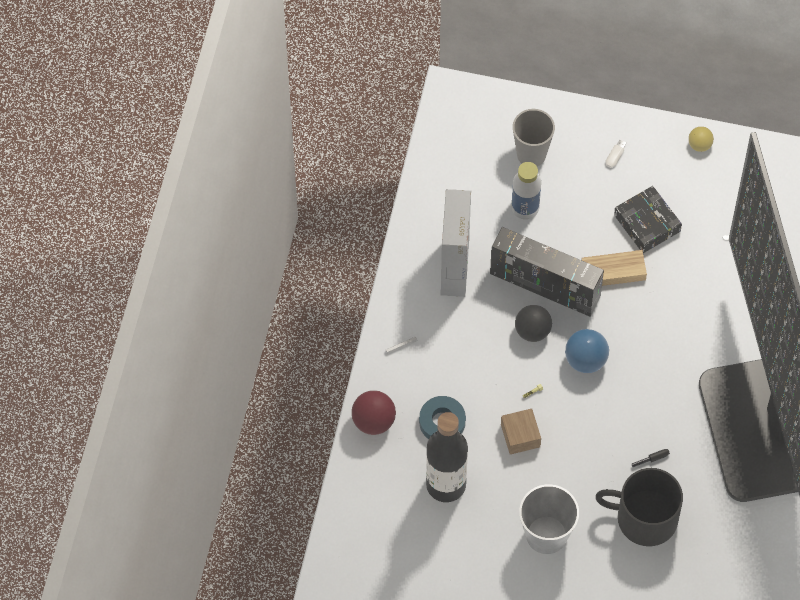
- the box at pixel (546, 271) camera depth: 4.7 m
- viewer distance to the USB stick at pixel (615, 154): 4.9 m
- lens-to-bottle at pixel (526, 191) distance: 4.7 m
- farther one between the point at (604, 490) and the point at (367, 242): The point at (367, 242)
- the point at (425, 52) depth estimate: 5.7 m
